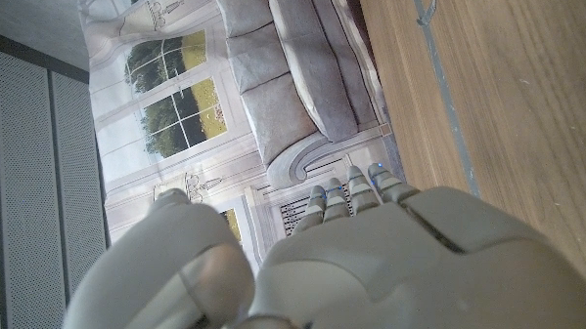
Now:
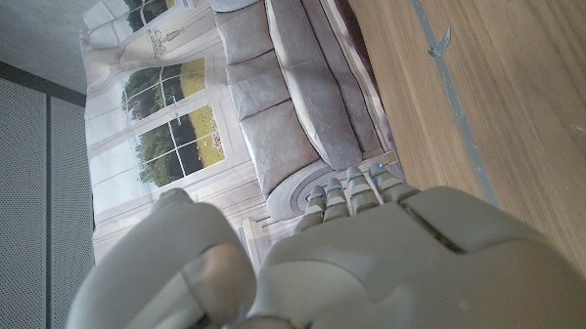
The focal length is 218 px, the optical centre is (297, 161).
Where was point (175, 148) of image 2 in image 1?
[179, 121]
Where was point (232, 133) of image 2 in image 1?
[233, 105]
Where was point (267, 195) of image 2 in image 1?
[267, 165]
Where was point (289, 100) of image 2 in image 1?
[288, 73]
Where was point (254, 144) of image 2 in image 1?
[255, 117]
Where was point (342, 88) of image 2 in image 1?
[340, 61]
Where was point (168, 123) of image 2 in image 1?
[171, 96]
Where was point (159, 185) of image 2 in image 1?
[165, 155]
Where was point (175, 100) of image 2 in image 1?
[177, 72]
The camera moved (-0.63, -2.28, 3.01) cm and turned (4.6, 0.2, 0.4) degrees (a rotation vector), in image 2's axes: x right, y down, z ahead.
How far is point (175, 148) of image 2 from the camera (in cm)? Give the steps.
Same point in image 1: (179, 121)
Lens distortion: small
Corrected for the turn = (179, 121) rotated by (-4.6, -0.2, -0.4) degrees = (179, 140)
Parallax in y = 140 - 148 = -8 px, too small to triangulate
Depth ~ 61.3 cm
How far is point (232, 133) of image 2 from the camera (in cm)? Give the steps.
Same point in image 1: (233, 105)
Lens distortion: small
Corrected for the turn = (233, 105) rotated by (-4.6, -0.2, -0.4) degrees = (233, 124)
Parallax in y = 124 - 133 = -9 px, too small to triangulate
Depth ~ 58.7 cm
